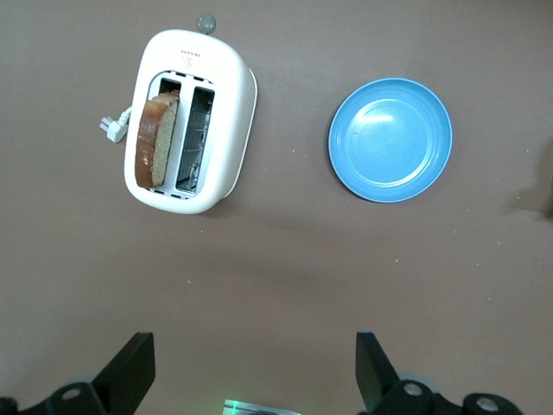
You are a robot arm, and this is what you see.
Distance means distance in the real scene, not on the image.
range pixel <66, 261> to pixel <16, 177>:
6.7 inches
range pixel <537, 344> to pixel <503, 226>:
9.9 inches
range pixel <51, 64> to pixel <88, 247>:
12.4 inches
